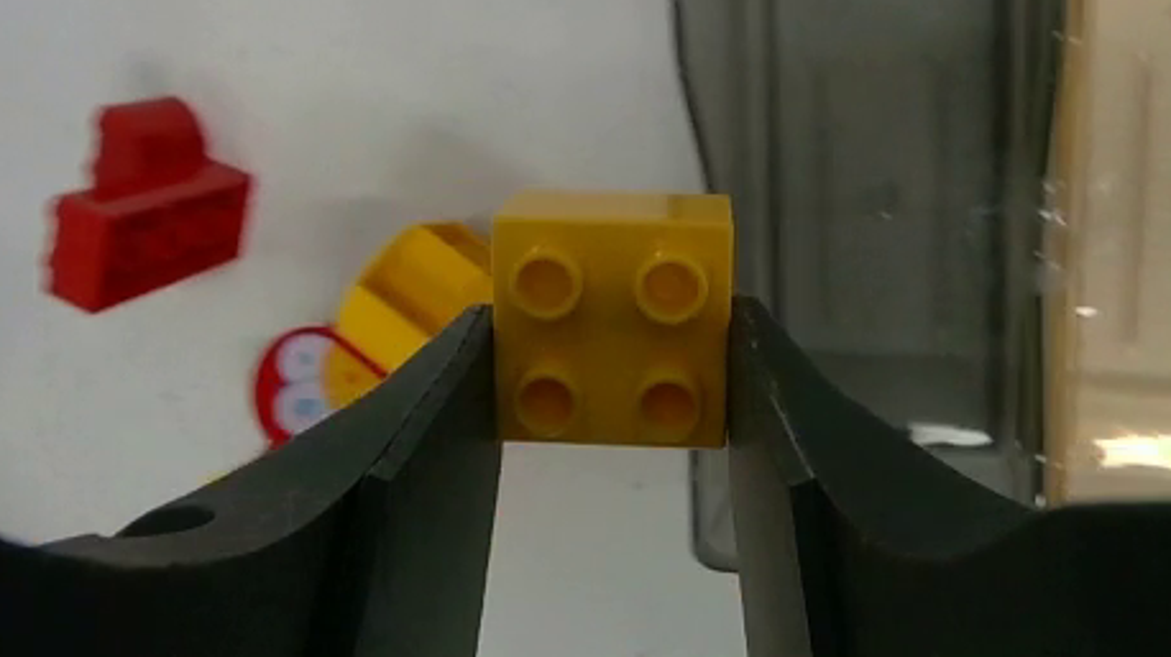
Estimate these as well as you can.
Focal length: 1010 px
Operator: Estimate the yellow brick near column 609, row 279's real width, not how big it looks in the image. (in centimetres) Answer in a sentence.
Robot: It measures about 3.0 cm.
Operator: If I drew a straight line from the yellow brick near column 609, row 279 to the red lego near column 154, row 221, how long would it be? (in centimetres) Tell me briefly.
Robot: Roughly 22.4 cm in a straight line.
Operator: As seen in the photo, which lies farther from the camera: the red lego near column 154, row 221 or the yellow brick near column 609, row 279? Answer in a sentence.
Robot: It's the red lego.
